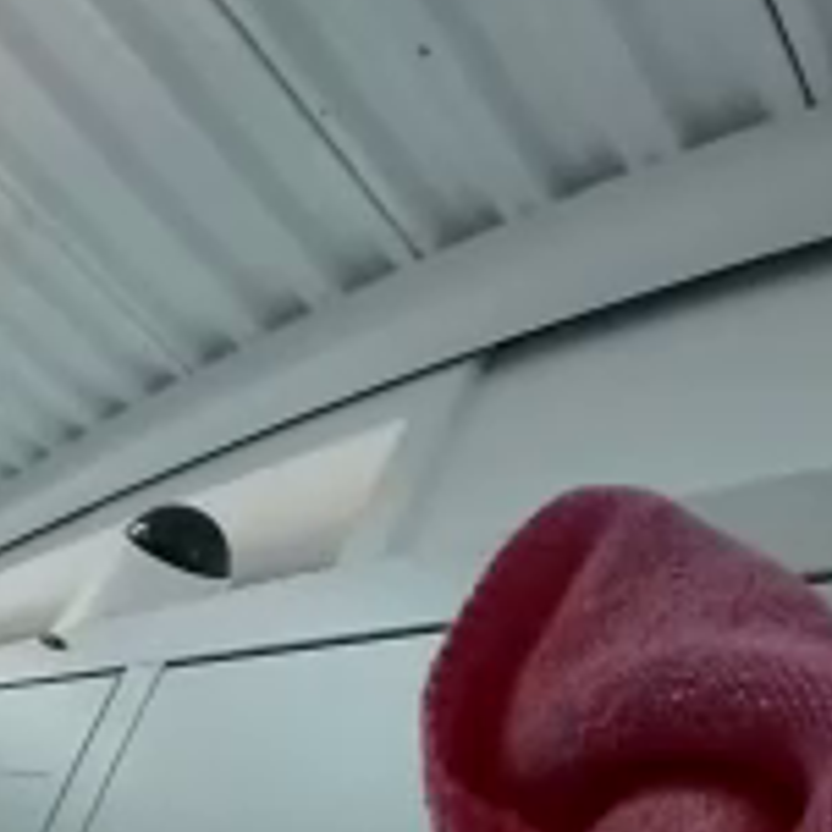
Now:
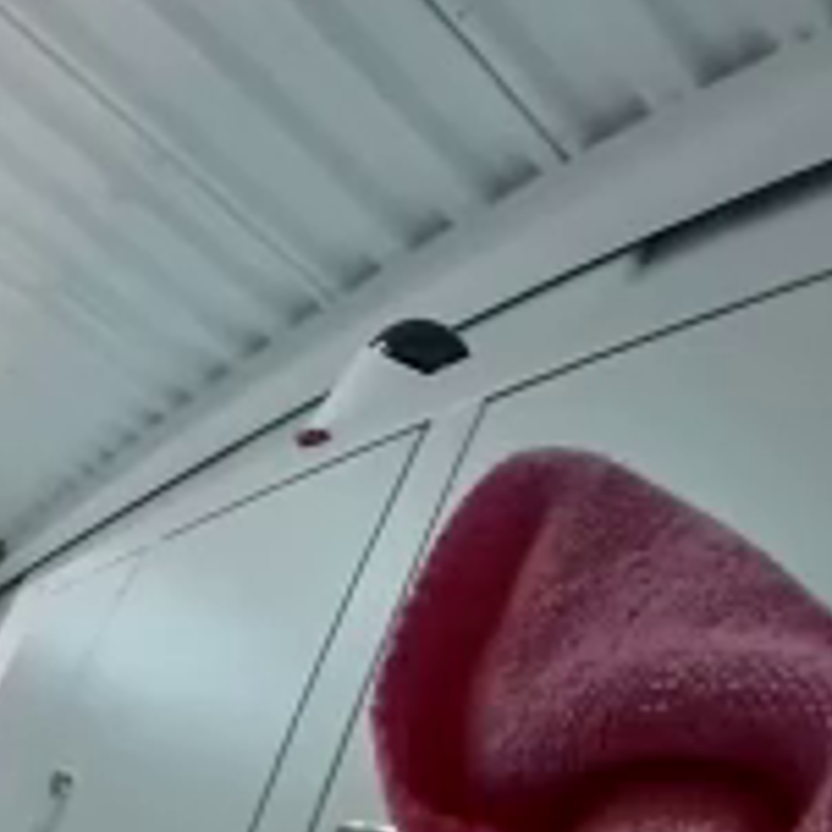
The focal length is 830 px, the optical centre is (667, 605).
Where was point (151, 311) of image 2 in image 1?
[12, 367]
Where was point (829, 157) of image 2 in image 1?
[666, 282]
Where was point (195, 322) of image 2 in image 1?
[54, 381]
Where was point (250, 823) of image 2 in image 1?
out of view
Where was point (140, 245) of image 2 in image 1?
[3, 301]
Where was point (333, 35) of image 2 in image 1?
[199, 118]
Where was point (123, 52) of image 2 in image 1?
out of view
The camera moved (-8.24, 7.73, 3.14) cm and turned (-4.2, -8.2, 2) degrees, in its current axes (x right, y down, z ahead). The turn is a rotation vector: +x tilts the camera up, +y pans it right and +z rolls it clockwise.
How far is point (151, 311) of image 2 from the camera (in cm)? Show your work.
Same point in image 1: (12, 367)
Lens distortion: too large to triangulate
Depth: about 188.5 cm
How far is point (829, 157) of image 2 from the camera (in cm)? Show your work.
Same point in image 1: (666, 282)
Lens distortion: too large to triangulate
Depth: about 105.9 cm
